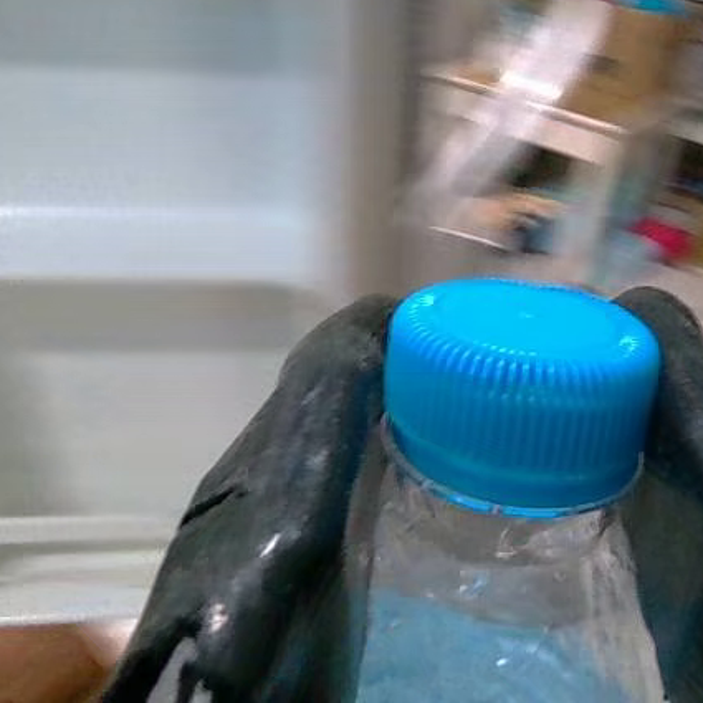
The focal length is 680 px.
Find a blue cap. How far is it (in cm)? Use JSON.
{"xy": [521, 384], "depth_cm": 6.5}
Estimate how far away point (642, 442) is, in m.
0.073
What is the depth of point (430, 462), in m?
0.071
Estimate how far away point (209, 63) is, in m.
0.401
